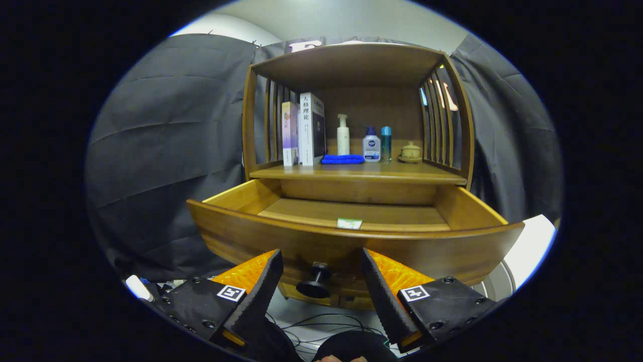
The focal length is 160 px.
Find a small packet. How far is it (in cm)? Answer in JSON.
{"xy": [349, 223], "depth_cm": 33.9}
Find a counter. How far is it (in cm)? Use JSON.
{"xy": [361, 173], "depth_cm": 34.4}
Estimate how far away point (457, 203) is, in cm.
25.3
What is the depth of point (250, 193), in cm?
38.5
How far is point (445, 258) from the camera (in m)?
0.119
